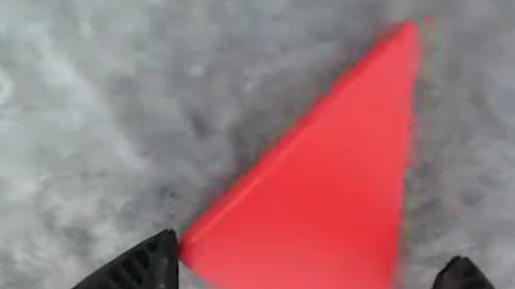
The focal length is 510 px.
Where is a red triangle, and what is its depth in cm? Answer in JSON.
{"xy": [299, 242], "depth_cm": 11.5}
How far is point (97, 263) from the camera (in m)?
0.127
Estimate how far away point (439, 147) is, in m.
0.115
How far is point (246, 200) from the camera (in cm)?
11.3
